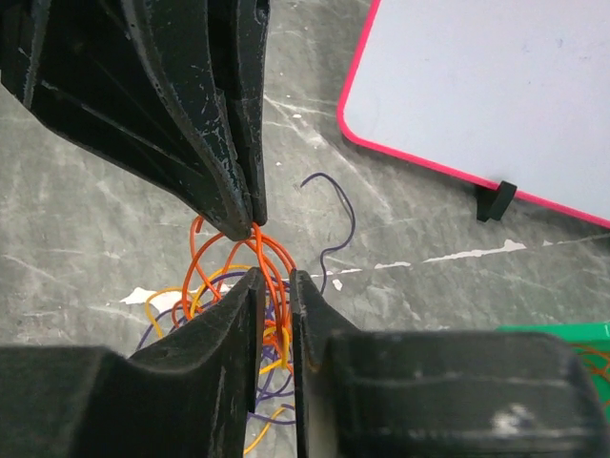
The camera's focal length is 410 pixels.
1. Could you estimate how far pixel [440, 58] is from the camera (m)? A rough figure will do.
0.31
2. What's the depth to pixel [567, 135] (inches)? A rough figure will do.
13
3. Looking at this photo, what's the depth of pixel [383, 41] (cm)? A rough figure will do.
31
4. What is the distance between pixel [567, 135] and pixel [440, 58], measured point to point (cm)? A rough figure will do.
12
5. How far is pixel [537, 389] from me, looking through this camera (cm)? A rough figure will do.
3
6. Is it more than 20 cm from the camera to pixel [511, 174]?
yes
